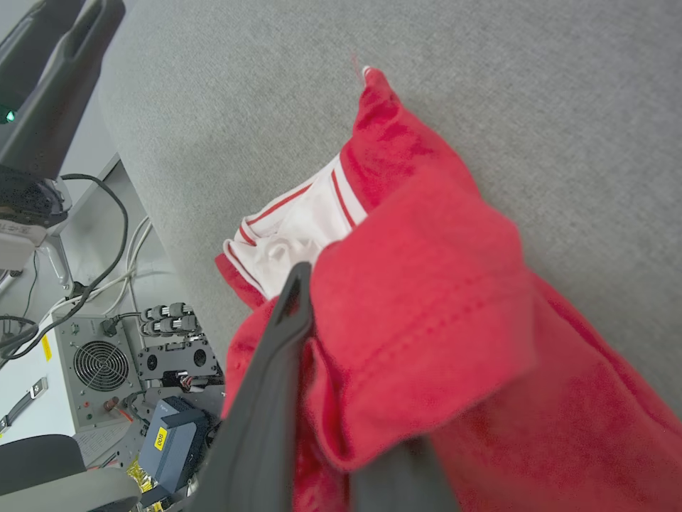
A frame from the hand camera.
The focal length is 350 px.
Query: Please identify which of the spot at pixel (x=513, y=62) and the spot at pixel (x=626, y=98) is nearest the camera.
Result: the spot at pixel (x=626, y=98)
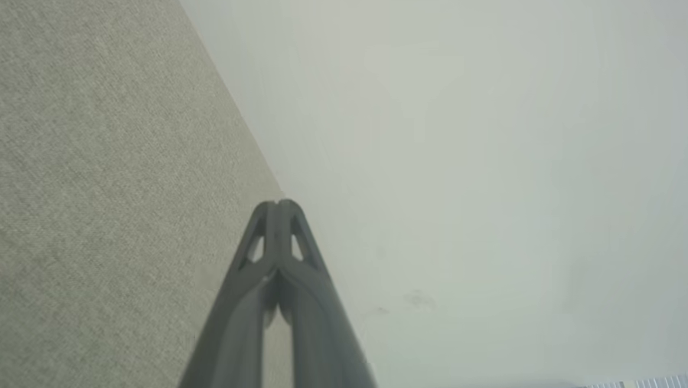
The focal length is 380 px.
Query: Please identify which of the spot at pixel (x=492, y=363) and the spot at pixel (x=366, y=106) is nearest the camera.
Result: the spot at pixel (x=366, y=106)
